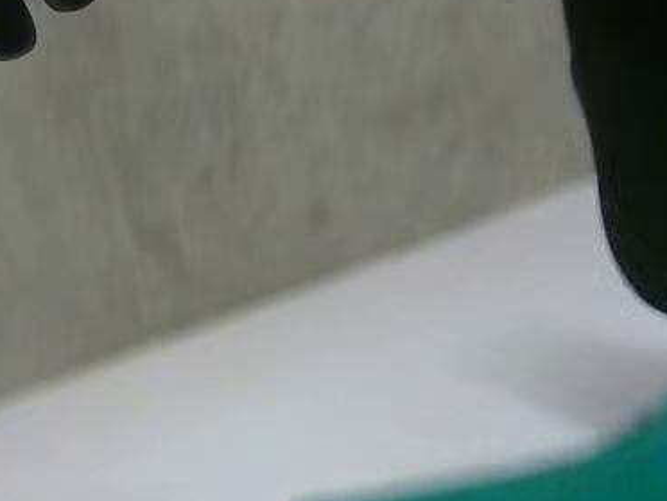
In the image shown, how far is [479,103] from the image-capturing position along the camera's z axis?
87.4cm

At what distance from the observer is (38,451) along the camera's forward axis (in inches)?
21.41

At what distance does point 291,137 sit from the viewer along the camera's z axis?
2.477 feet

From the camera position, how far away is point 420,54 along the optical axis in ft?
2.688

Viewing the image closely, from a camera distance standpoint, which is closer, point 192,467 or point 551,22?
point 192,467

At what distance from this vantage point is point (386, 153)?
0.818m

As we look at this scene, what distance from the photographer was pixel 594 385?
47.5cm

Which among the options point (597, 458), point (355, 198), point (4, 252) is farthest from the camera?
point (355, 198)

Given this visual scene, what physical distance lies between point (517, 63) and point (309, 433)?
1.947 feet

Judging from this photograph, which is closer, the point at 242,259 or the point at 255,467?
the point at 255,467

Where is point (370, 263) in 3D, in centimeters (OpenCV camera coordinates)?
(4.1, 1.4, 82.4)

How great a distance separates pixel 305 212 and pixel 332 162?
0.210ft

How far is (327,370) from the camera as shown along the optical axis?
57.7cm

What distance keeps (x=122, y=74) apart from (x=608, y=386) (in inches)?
19.43

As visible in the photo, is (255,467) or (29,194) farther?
(29,194)

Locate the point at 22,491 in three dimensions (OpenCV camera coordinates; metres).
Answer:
(-0.221, 0.170, 0.490)

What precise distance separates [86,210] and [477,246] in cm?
42.3

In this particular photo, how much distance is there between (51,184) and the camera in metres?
0.640

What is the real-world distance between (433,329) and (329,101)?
0.294 metres

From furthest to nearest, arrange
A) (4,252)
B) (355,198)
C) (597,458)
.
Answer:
(355,198) > (4,252) > (597,458)

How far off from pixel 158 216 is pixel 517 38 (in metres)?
0.503

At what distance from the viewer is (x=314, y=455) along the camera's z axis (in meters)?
0.464

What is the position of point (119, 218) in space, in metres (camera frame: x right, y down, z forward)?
(-0.211, -0.032, 0.677)
